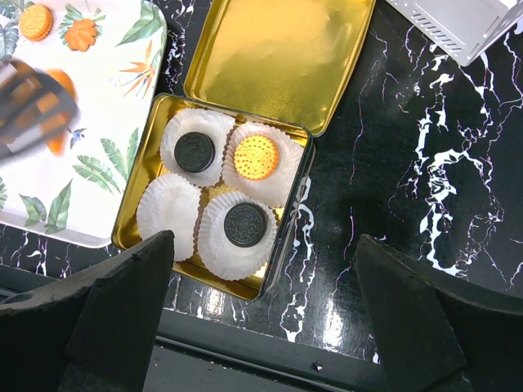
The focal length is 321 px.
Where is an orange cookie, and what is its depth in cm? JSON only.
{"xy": [255, 157], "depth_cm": 33.4}
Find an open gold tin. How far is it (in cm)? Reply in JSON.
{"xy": [156, 139], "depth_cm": 35.0}
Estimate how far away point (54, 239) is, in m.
0.414
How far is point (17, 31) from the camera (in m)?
0.445
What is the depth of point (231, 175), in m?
0.337
